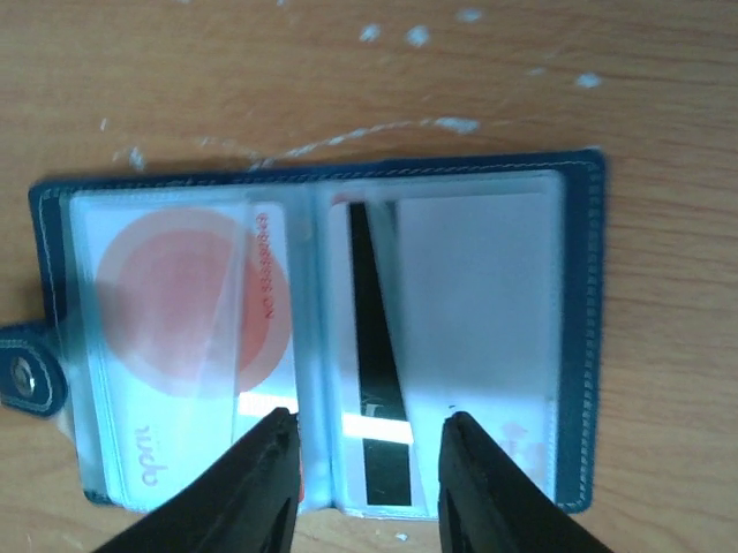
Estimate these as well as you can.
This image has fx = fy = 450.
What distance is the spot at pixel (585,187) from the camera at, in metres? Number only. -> 0.115
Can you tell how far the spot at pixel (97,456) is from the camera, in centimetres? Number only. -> 13.5
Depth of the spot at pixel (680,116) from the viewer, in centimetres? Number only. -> 11.4
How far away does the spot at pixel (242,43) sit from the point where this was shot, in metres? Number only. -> 0.120
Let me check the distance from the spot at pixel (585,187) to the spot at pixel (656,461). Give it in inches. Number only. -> 3.3
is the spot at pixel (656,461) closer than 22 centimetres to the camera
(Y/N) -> Y
